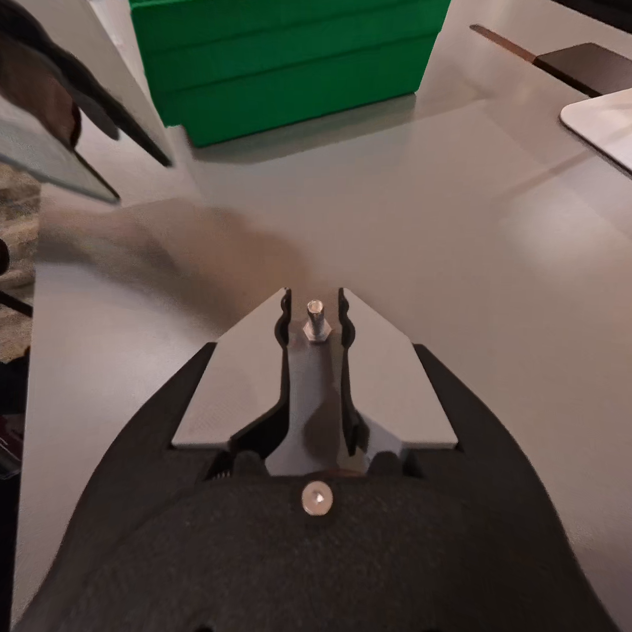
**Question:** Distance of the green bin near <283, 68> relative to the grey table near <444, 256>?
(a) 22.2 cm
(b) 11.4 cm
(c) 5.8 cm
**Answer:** a

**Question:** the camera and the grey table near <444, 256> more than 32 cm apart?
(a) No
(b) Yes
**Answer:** a

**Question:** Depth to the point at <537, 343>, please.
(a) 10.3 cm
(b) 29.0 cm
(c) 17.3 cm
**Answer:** c

